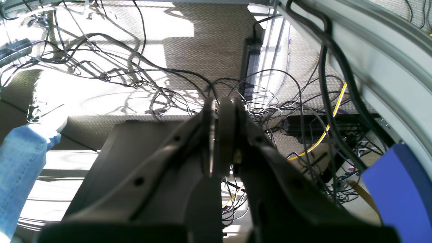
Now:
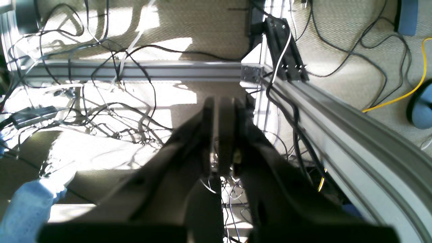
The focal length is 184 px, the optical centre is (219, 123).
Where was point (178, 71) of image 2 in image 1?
out of view
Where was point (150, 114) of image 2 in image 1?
[139, 51]
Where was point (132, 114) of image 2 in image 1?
[119, 50]
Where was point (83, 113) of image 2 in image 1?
[61, 47]
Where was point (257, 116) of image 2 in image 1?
[264, 54]
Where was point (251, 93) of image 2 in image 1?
[260, 22]
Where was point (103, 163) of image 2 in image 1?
[95, 107]
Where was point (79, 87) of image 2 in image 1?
[51, 12]
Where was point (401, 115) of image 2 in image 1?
hidden
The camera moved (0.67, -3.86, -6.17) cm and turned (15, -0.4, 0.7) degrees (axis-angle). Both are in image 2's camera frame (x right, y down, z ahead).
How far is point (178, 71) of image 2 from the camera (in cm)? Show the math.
In image 1: out of view, so can't triangulate
Estimated depth ≈ 57.8 cm
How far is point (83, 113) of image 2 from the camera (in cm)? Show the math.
In image 1: (61, 47)
Lens distortion: small
Corrected for the turn = (61, 47) rotated by (-15, 0.4, -0.7) degrees = (73, 101)
Disparity in y = 101 - 113 = -12 px
Pixels from centre = 101 - 123 = -22 px
Depth = (focal length × move down - pixels from centre × move ahead) / disparity = (184 × (-3.86) - (-22) × (-6.17)) / (-12) = (-710.24 - 135.74) / (-12) = -845.98 / (-12) = 70.5 cm
